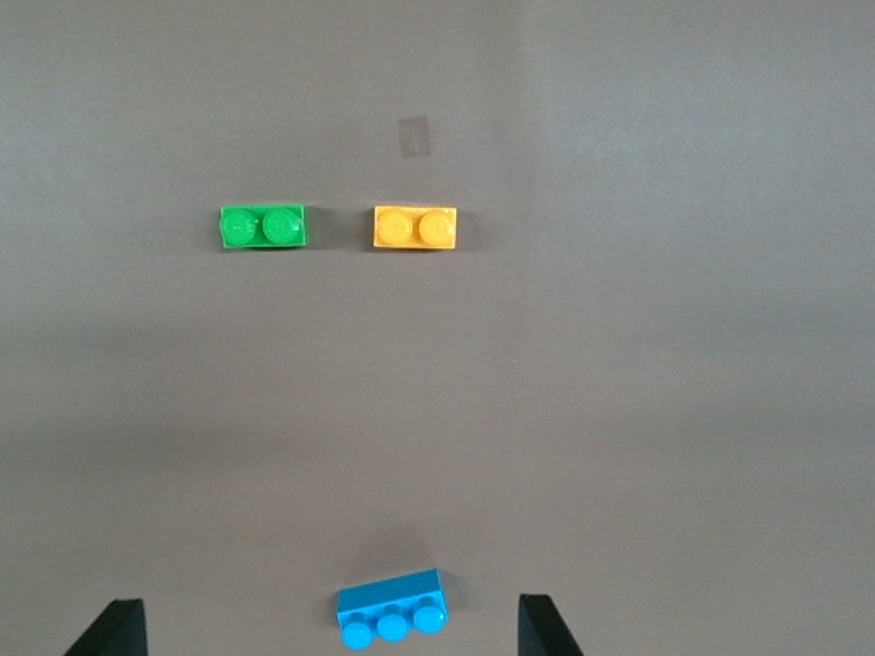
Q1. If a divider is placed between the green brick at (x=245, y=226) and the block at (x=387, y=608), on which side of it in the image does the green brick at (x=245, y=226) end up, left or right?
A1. Left

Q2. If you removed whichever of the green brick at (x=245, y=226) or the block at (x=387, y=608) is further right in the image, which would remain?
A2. The green brick

